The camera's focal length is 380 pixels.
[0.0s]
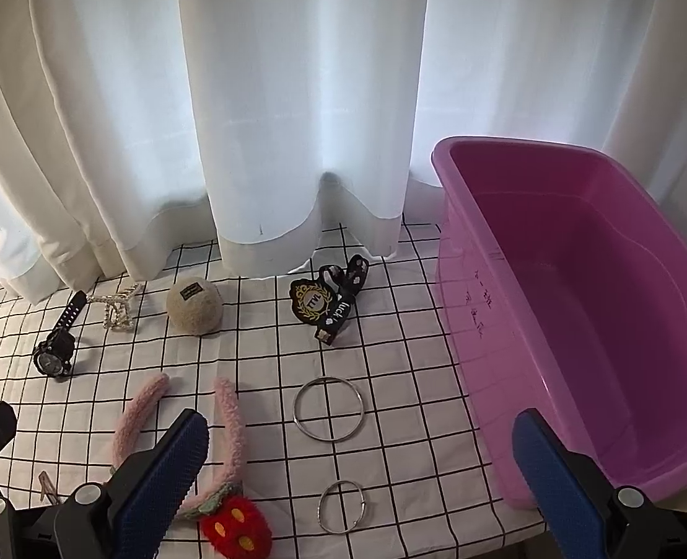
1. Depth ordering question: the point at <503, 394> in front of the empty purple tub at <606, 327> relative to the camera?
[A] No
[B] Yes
B
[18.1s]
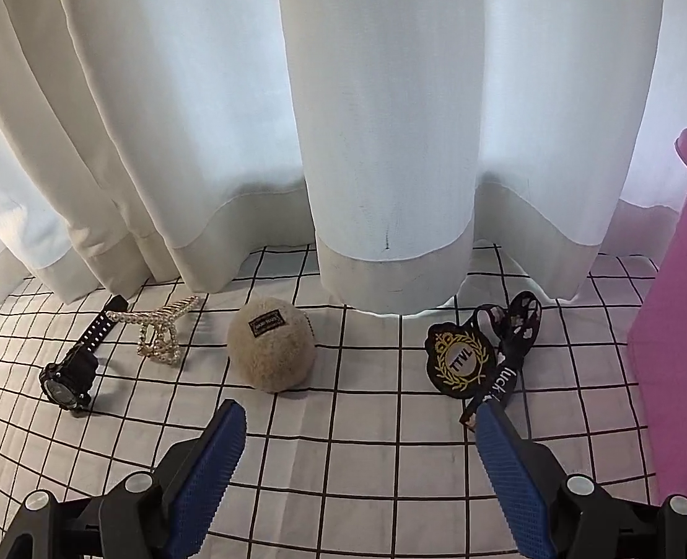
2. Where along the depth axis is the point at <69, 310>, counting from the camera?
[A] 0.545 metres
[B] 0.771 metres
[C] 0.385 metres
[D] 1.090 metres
C
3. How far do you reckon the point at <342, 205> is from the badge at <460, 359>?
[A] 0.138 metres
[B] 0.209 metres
A
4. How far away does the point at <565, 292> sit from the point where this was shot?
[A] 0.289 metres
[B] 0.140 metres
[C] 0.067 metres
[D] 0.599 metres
A
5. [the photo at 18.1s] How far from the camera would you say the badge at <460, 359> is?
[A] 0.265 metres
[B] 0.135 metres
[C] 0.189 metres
A
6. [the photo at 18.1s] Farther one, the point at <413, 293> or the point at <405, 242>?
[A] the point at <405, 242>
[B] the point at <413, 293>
B
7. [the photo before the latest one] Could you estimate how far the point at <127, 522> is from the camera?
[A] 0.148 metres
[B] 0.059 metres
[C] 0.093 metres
B
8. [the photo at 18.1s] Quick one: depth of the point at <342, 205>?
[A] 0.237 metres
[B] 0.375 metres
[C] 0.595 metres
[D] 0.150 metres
A
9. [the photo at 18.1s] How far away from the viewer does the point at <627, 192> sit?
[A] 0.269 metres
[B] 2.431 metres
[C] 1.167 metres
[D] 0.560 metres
A
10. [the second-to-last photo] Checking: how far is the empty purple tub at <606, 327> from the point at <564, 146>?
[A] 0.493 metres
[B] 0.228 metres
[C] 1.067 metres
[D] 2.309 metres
B
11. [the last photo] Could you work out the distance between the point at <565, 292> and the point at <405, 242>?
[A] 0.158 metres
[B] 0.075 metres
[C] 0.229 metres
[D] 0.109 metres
A
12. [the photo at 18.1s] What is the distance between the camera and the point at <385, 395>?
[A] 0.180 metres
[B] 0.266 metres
B
